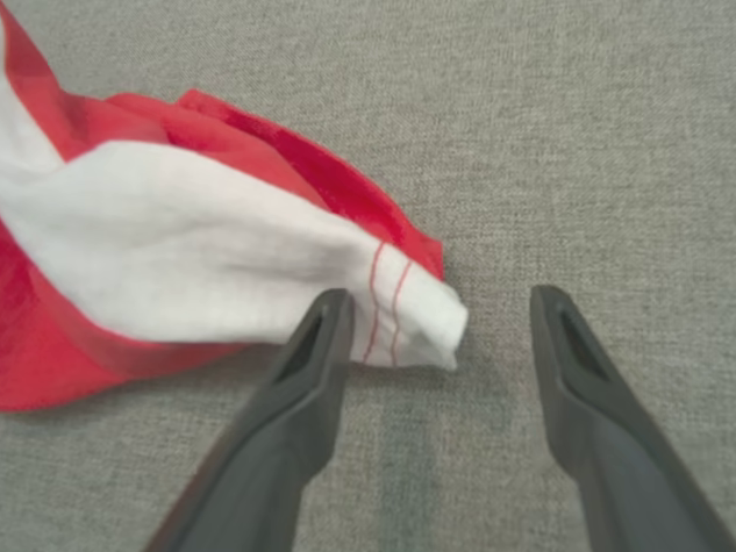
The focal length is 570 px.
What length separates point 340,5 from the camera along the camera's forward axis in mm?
176

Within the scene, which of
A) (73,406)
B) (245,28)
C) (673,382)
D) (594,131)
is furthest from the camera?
(245,28)

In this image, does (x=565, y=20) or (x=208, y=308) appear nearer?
(x=208, y=308)

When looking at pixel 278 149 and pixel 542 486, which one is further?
pixel 278 149

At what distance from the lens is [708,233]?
0.349 ft

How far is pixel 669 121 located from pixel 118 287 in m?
0.121

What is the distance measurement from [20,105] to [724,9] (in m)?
0.163

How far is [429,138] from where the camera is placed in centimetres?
13.9

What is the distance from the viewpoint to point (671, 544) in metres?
0.060

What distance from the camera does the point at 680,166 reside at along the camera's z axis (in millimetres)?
114

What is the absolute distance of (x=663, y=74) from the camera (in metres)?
0.125

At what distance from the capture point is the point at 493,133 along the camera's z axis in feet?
0.438

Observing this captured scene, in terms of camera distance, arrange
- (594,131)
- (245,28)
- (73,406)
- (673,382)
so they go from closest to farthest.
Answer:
(673,382), (594,131), (73,406), (245,28)

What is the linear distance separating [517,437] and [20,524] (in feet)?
0.381

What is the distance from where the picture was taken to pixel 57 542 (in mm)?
134

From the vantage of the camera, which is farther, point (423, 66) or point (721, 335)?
point (423, 66)

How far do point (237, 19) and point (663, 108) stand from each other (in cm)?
13.8

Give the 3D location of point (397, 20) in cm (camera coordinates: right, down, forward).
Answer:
(0.9, -7.4, 16.3)

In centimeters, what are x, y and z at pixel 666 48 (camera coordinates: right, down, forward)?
(7.0, -5.4, 12.8)

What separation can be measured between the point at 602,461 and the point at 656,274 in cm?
5.1

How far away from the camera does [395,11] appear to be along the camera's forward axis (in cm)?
16.5

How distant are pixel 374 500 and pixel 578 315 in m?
0.053

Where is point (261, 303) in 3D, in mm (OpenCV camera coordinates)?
(-21, 5, 115)
